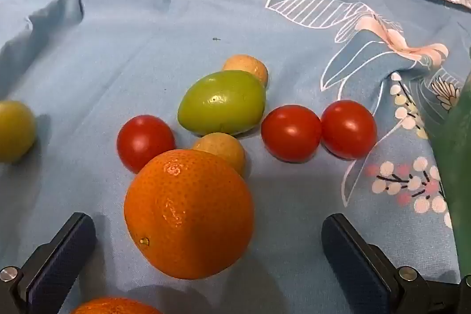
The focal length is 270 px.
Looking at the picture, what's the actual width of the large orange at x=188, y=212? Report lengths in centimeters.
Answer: Around 4.2 cm.
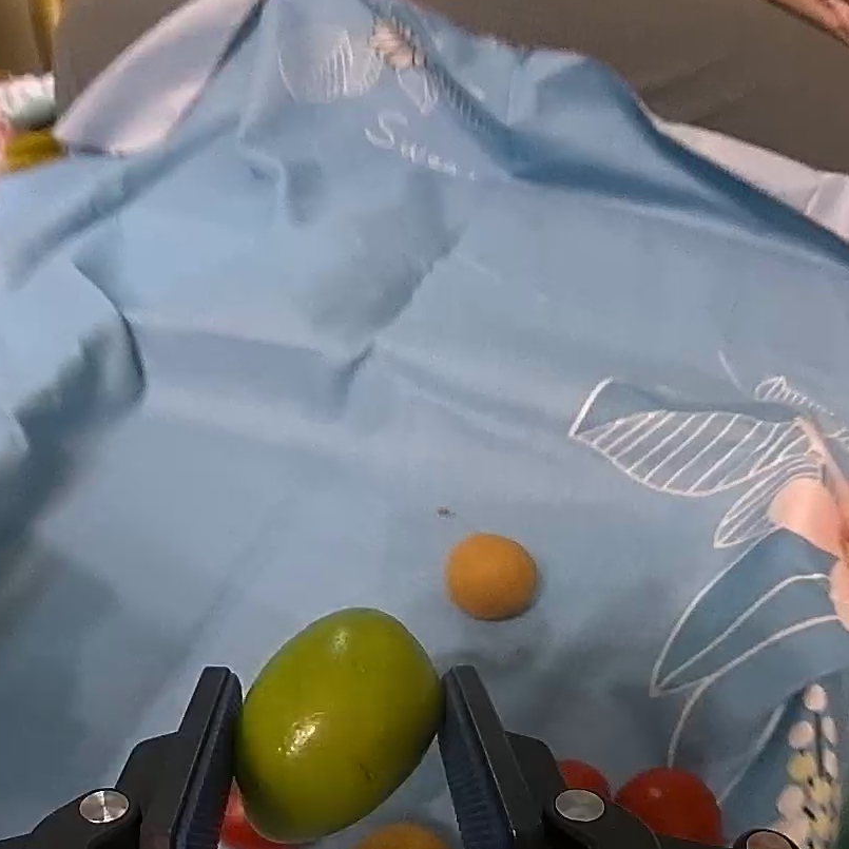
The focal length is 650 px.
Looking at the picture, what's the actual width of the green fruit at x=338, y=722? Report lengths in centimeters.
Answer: Around 4.2 cm.
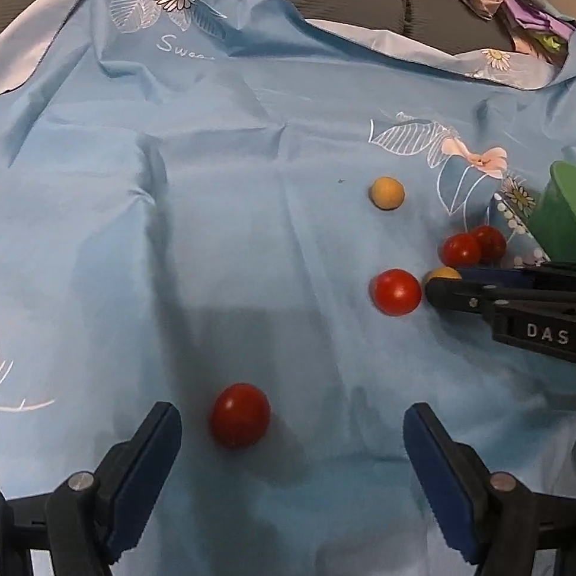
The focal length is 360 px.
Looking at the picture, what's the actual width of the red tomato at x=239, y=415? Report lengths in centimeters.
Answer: Around 2.5 cm.
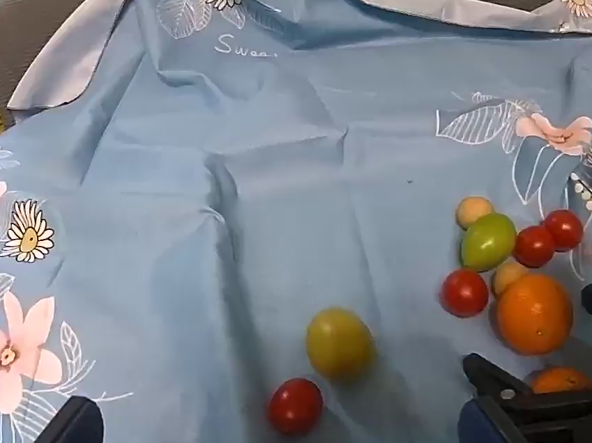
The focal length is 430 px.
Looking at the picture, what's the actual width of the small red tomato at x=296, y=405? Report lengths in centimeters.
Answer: Around 2.6 cm.
